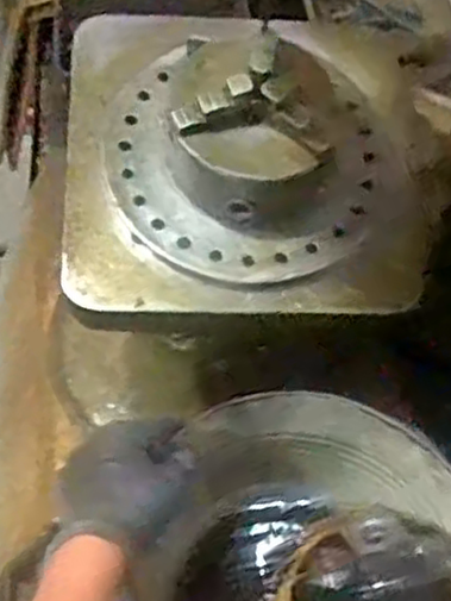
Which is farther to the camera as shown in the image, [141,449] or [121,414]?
[121,414]

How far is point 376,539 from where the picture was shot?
467 millimetres

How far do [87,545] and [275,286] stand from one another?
236 mm

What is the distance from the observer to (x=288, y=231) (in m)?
0.63

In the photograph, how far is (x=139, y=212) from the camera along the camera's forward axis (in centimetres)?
63.1

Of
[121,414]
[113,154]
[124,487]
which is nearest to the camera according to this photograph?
[124,487]

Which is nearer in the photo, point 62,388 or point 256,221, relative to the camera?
point 256,221

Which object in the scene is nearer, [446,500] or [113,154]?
[446,500]

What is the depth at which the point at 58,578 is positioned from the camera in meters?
0.44

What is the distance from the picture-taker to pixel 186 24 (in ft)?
2.26

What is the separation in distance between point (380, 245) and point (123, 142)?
207mm

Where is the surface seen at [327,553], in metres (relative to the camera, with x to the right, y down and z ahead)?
(0.059, 0.146, 0.476)

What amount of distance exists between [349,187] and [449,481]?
0.23 metres

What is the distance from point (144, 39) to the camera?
698 millimetres

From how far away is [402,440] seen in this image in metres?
0.59

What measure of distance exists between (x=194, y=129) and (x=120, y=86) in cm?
12.7

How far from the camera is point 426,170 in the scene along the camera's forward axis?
25.79 inches

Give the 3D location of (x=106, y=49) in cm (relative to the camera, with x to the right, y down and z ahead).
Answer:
(-9.4, -19.7, 70.1)

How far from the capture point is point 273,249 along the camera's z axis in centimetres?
62.3

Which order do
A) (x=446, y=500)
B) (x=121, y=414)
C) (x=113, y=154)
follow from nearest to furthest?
(x=446, y=500), (x=113, y=154), (x=121, y=414)

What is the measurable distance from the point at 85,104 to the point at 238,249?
17.7cm

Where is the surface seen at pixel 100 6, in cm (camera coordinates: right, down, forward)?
(-16.0, -37.4, 114.2)

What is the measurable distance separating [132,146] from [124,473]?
253 mm
